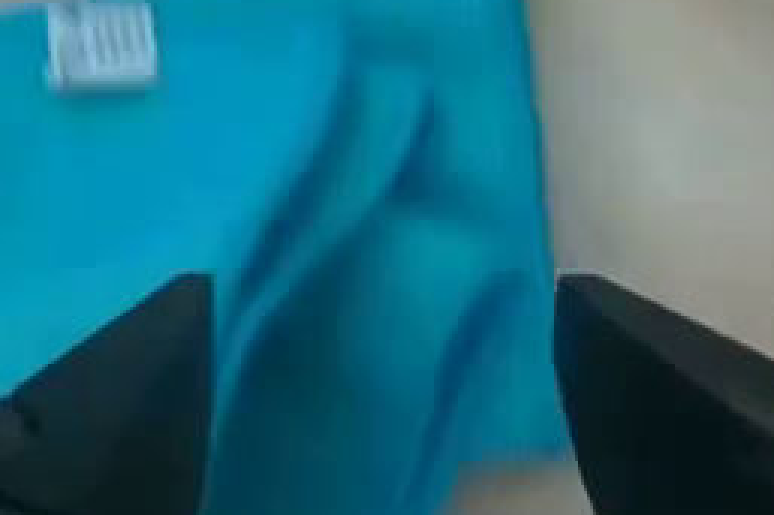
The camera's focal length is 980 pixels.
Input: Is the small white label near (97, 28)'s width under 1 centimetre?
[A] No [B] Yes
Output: [A]
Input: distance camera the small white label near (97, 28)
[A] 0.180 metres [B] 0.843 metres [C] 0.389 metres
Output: [A]
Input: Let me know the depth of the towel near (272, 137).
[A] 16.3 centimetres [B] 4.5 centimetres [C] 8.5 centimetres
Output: [A]
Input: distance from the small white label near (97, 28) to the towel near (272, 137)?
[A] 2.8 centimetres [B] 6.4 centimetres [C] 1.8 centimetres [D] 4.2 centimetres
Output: [D]
